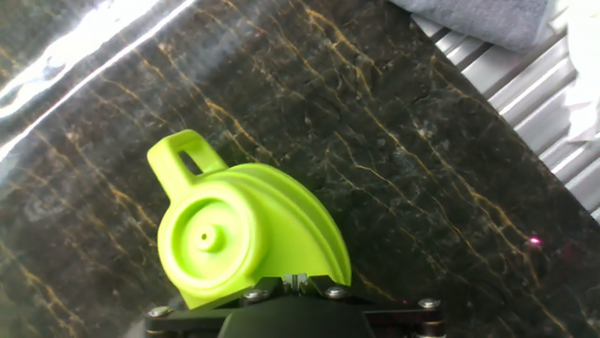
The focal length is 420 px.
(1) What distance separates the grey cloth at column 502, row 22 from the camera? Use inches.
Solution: 16 inches
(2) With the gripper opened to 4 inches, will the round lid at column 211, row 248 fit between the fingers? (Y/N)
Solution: Y
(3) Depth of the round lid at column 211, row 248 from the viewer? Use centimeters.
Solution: 30 centimeters
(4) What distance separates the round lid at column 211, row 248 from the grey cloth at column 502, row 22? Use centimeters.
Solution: 35 centimeters
